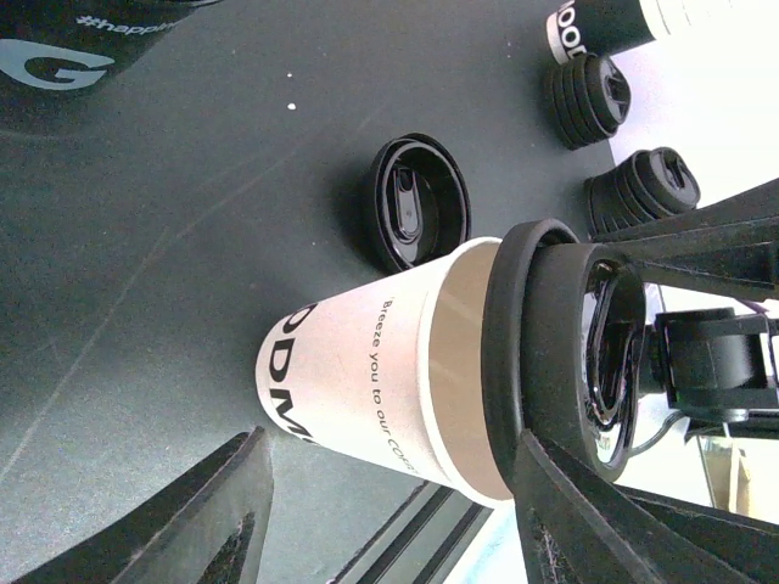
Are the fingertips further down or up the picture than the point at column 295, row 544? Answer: Up.
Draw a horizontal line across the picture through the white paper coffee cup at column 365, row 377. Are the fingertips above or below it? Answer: Below.
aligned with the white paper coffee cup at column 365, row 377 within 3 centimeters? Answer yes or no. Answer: Yes.
